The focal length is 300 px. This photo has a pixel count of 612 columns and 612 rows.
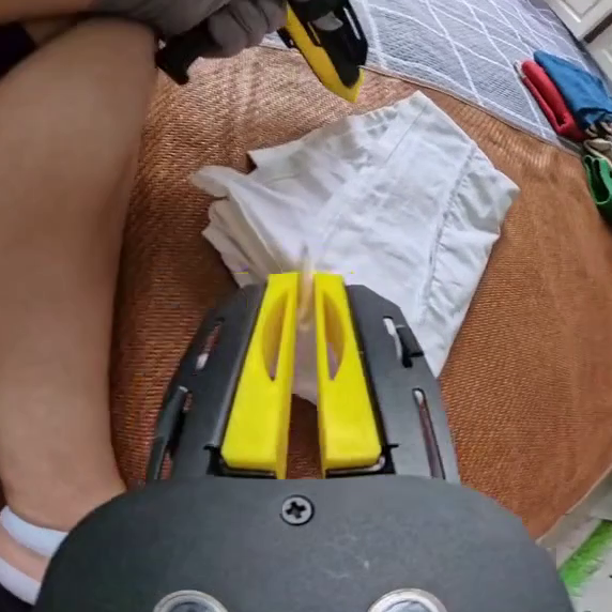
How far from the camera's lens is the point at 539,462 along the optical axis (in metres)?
0.25

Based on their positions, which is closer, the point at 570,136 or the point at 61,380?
the point at 61,380

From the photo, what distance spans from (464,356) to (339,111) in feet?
0.85

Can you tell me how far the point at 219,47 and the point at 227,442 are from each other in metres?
0.21

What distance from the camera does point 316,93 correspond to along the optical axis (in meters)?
0.25

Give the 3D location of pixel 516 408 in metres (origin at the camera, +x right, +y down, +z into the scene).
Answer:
(0.212, 0.108, 0.251)

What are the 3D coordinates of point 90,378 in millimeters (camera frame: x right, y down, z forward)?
(-122, 43, 143)

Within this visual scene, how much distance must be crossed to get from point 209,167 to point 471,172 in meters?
0.24

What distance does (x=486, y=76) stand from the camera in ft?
1.20

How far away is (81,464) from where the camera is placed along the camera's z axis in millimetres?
127

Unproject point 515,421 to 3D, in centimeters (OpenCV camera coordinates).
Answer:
(21.0, 12.1, 24.9)

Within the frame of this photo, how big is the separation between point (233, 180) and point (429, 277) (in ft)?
0.51

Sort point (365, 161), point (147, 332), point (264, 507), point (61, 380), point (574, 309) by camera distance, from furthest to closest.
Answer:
point (574, 309), point (365, 161), point (147, 332), point (61, 380), point (264, 507)

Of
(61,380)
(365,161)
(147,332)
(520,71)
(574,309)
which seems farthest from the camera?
(520,71)

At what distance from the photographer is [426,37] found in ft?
1.09

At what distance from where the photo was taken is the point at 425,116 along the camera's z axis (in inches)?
9.86

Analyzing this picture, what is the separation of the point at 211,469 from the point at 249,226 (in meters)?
0.15

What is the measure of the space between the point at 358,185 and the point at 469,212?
0.11 meters

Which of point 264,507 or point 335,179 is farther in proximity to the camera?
point 335,179

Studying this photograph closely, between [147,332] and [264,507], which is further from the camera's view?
[147,332]

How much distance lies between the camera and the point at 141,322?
17.9 cm

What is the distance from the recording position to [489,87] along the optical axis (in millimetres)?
360

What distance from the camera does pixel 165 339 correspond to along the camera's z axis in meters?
0.18
